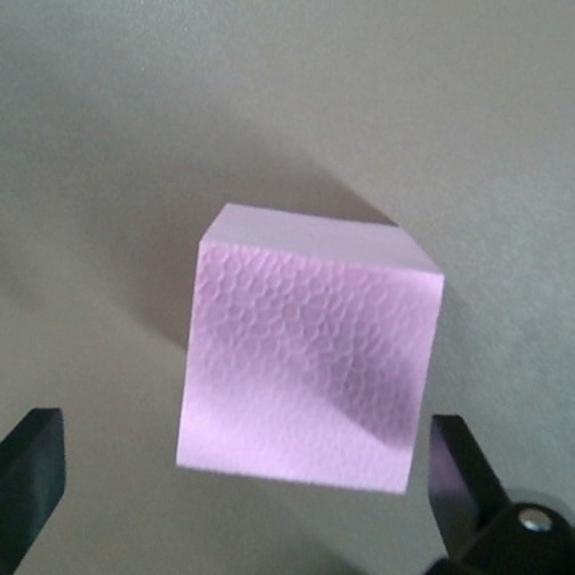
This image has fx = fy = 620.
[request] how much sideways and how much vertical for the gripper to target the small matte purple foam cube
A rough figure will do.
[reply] right: 18 mm; up: 39 mm
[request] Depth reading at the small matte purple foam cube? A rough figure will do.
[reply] about 154 mm
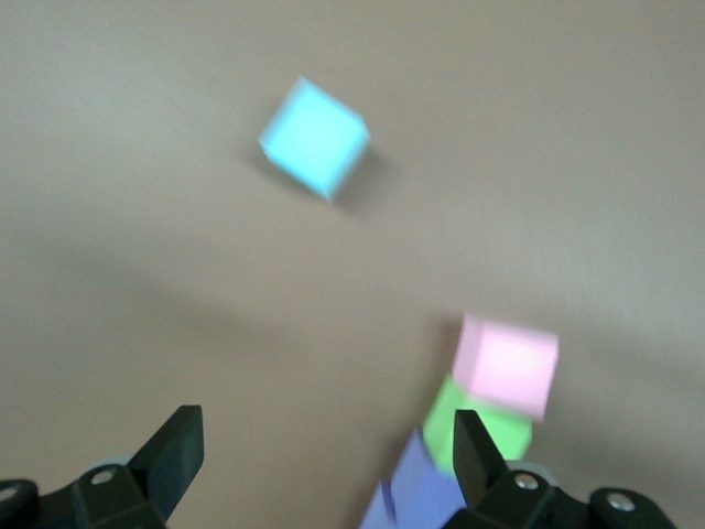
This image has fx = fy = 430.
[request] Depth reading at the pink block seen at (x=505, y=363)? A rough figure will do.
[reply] about 344 mm
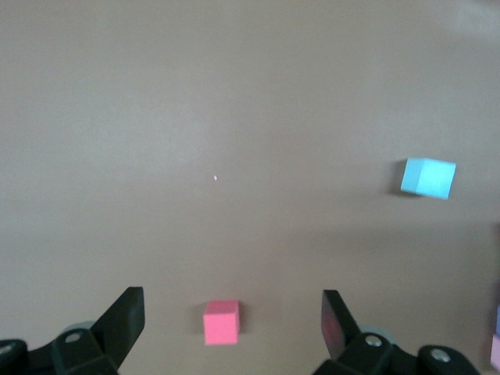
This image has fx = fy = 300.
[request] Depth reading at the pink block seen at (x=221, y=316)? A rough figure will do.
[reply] about 566 mm
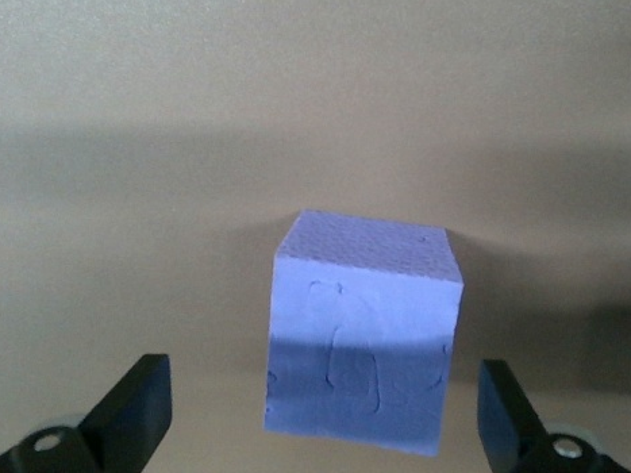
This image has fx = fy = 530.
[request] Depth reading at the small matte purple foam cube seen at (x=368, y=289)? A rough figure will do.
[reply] about 160 mm
